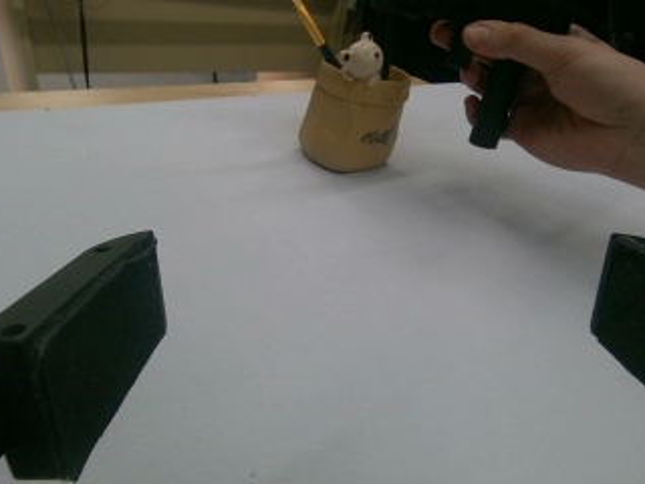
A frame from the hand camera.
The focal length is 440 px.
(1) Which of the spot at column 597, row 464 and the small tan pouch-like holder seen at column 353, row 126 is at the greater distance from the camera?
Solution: small tan pouch-like holder seen at column 353, row 126
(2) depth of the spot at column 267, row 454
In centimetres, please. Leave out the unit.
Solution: 16.2
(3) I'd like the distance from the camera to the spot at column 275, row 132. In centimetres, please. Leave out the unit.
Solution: 41.0
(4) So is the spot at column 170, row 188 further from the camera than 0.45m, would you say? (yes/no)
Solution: no
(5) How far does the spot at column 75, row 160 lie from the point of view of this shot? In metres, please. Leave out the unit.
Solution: 0.305
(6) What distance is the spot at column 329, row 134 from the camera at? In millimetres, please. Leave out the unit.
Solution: 348
